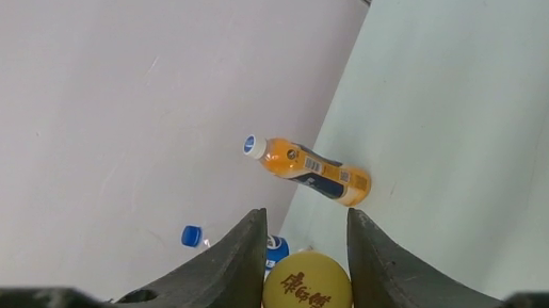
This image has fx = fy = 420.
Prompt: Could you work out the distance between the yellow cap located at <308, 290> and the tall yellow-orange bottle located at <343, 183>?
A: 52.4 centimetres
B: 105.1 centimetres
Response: A: 52.4 centimetres

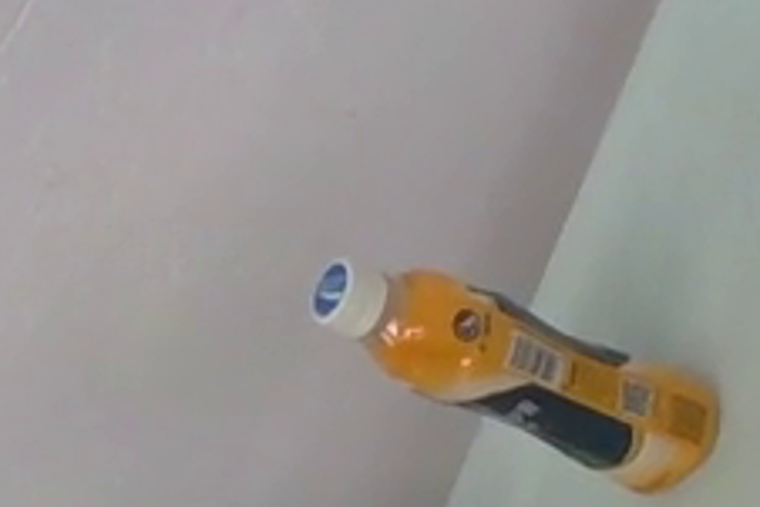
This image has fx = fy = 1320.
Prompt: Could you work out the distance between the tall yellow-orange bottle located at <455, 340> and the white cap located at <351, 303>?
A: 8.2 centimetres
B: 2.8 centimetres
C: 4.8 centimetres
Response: C: 4.8 centimetres

